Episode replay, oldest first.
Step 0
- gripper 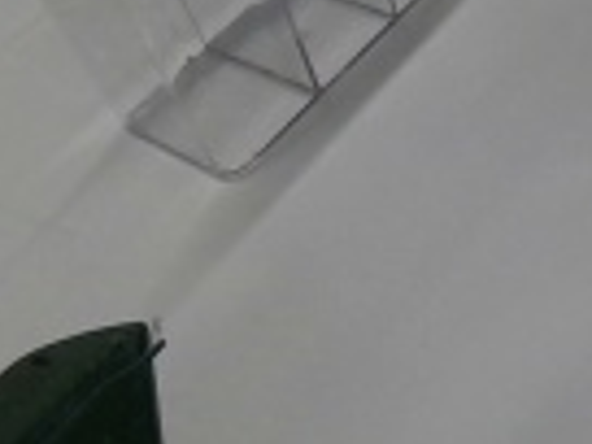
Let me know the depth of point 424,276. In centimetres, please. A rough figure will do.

26 centimeters.

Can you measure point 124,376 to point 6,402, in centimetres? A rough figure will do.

1 centimeter.

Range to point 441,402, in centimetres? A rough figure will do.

24 centimeters.

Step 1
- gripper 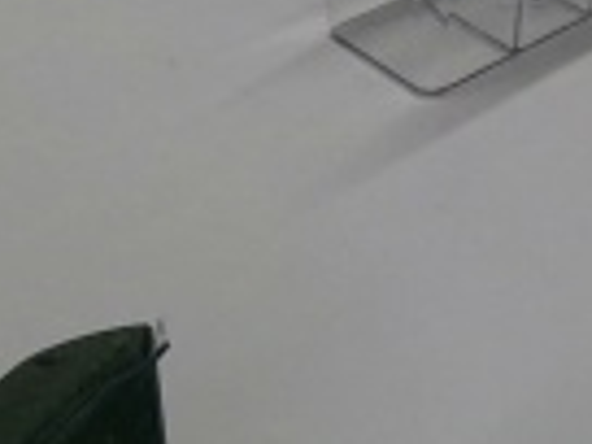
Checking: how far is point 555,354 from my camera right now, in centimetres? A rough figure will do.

24 centimeters.

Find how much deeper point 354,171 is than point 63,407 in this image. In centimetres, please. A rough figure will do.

23 centimeters.

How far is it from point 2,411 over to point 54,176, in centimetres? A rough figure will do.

25 centimeters.

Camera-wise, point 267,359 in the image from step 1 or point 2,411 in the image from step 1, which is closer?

Point 2,411 in the image from step 1.

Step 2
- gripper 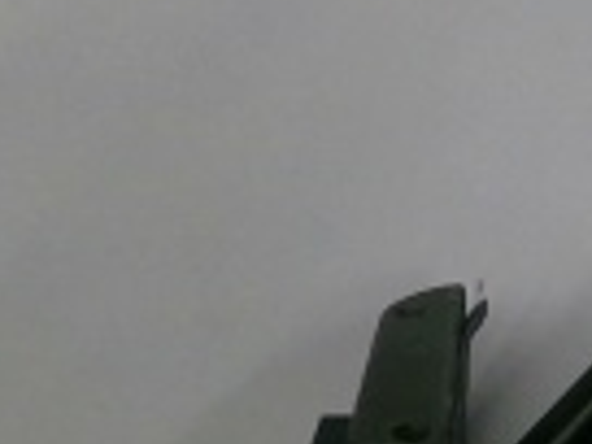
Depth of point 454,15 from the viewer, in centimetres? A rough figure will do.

13 centimeters.

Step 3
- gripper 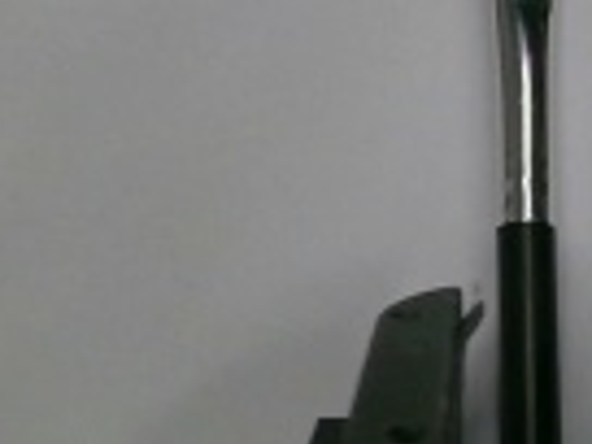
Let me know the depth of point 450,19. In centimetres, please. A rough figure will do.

14 centimeters.

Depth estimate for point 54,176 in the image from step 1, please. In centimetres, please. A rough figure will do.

32 centimeters.

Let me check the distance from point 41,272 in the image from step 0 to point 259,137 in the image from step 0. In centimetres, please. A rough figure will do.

8 centimeters.

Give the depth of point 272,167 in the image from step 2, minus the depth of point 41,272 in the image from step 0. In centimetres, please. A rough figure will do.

-19 centimeters.

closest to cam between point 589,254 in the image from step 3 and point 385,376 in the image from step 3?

Point 385,376 in the image from step 3.

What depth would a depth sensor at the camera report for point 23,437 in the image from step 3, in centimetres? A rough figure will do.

12 centimeters.

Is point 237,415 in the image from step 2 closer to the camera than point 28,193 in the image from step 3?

Yes.

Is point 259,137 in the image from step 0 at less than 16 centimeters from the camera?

No.

